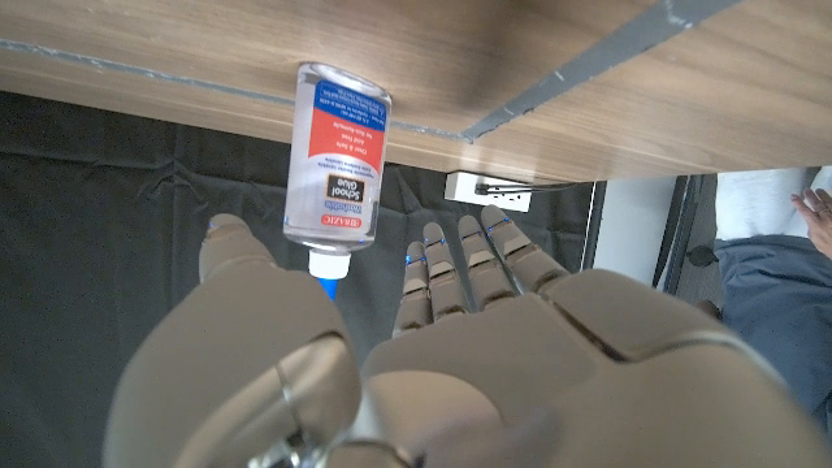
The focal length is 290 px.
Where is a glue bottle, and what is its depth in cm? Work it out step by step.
Position in the image: (337, 164)
Opposite edges: (289, 176), (379, 185)
Span in the image = sqrt((379 - 289)^2 + (185 - 176)^2) = 90 px
Actual span: about 5.6 cm
Distance = focal length * actual span / span in the image = 290 * 5.6 / 90 = 18.0 cm
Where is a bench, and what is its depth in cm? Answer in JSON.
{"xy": [546, 78], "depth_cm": 14.2}
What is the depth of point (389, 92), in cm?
19.2
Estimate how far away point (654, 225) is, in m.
1.423
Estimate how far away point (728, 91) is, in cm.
12.7
